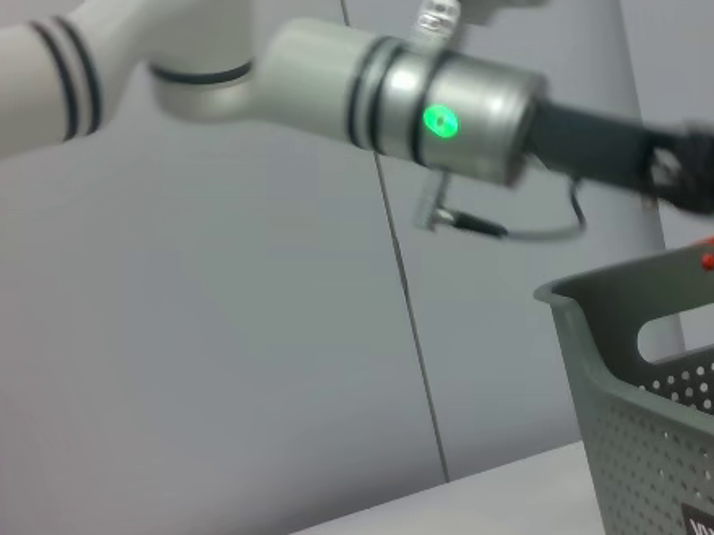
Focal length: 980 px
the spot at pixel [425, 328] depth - 0.882 meters
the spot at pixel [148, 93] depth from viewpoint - 0.805 meters
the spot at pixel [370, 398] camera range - 0.874 meters
